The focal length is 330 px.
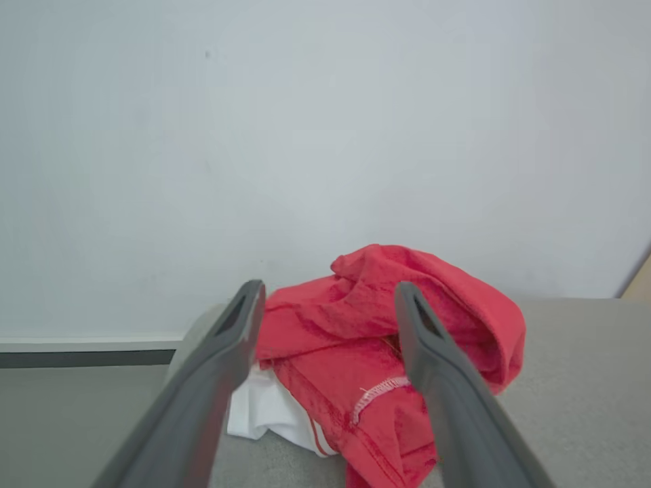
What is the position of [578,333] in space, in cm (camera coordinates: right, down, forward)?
(34.6, 12.1, 42.6)

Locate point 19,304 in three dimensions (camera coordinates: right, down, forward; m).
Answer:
(-0.526, 0.103, 0.554)

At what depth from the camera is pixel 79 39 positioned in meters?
0.441

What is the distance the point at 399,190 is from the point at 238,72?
349 mm

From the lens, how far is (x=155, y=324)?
645mm

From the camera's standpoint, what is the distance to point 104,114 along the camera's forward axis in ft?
1.587

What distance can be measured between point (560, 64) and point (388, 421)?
770mm

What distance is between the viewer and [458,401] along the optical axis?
0.065 metres

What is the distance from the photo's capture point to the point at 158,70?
48.1 centimetres

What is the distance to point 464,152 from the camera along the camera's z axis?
2.184ft

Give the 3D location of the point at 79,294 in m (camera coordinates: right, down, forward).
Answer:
(-0.433, 0.089, 0.578)

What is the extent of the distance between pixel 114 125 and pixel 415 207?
1.774 feet

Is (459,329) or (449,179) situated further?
(449,179)

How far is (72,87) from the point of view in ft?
1.508

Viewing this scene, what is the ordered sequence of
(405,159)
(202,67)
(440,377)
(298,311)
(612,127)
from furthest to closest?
(612,127), (405,159), (202,67), (298,311), (440,377)

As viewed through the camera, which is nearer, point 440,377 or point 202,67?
point 440,377

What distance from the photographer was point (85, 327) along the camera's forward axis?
0.606 meters

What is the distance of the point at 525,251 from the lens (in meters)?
0.843

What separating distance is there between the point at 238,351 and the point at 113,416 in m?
0.653

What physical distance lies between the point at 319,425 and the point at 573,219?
0.924 metres

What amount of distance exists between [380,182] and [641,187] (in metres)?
0.794

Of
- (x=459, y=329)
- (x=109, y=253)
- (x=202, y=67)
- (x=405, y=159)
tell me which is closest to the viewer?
(x=459, y=329)

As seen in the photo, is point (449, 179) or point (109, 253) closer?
point (109, 253)
